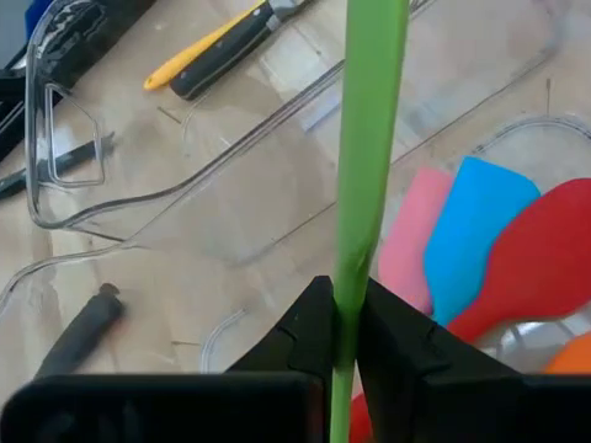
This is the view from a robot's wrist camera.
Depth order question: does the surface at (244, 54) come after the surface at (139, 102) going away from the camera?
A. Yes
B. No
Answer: B
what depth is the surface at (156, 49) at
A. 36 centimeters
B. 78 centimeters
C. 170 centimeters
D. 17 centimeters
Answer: A
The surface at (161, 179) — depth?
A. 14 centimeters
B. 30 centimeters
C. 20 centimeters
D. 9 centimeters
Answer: B
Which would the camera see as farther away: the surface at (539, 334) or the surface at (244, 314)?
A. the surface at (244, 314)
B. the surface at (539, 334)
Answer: A
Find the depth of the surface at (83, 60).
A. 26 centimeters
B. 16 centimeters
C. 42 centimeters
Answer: C
